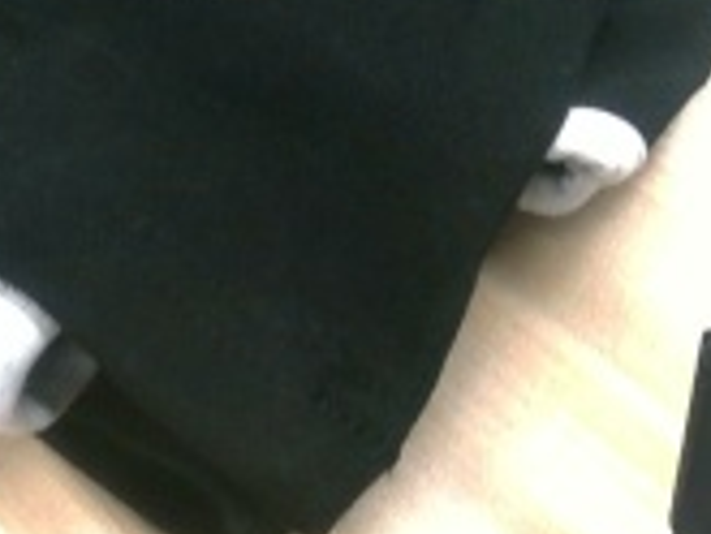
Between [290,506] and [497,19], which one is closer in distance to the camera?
[290,506]

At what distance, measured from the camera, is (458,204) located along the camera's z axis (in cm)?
13.5

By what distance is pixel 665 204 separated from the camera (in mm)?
161

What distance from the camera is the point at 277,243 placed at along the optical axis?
0.401 feet

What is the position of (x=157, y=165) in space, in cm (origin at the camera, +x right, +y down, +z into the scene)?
(-2.8, -1.4, 13.1)

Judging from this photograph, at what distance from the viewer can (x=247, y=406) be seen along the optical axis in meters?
0.113

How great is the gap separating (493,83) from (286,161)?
0.108 ft

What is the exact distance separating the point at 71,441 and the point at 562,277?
79mm

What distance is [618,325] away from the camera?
0.484 feet

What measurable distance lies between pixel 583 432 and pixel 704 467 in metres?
0.043

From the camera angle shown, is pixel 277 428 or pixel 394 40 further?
pixel 394 40

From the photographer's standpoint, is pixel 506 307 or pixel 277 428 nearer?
pixel 277 428

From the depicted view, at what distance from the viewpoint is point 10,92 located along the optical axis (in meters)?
0.149

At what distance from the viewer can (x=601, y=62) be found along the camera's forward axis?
0.535ft

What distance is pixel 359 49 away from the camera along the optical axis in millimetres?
148

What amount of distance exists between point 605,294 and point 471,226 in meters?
0.035

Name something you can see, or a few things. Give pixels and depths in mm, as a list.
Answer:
- garment (178, 79): 148 mm

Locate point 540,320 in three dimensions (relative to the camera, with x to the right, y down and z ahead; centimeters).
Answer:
(2.7, 0.8, 14.7)
